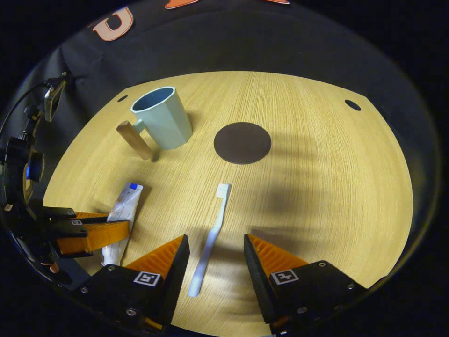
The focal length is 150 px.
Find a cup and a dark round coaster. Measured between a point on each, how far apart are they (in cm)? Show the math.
Cup: at (158, 110), depth: about 17.2 cm
Dark round coaster: at (242, 139), depth: about 21.8 cm
Offset across the image: about 12.0 cm
Depth offset = 21.8 - 17.2 = 4.6 cm
Distance = sqrt(offset across the image^2 + depth offset^2) = sqrt(12.0^2 + 4.6^2) = 12.9 cm
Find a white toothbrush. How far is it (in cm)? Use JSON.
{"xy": [223, 188], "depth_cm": 18.0}
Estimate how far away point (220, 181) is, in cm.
19.2
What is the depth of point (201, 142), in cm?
23.2
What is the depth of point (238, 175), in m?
0.191
